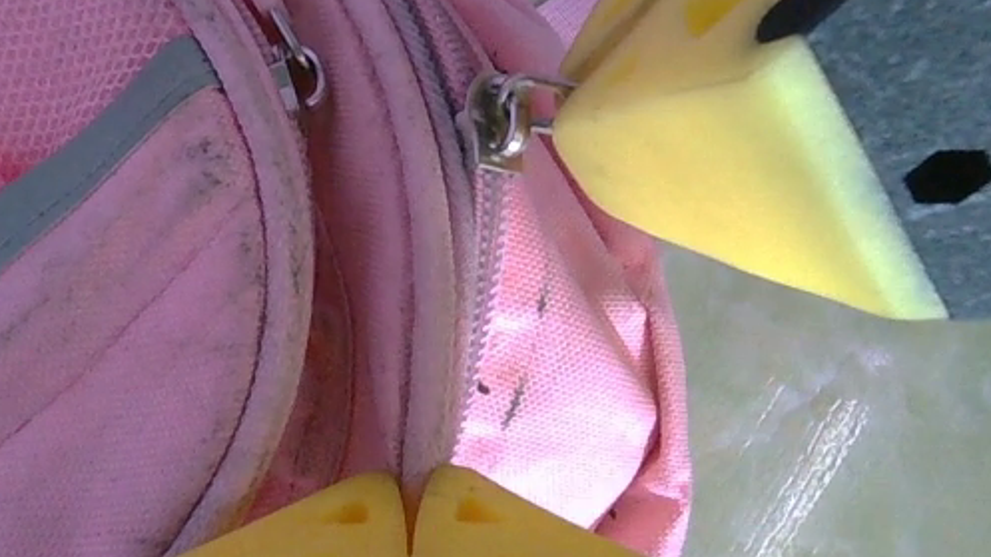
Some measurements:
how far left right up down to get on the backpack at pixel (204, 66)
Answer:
0.029 m to the left and 0.038 m up
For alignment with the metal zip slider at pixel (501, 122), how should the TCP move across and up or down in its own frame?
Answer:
0.012 m to the right and 0.033 m up
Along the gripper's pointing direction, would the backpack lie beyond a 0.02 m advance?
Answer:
yes
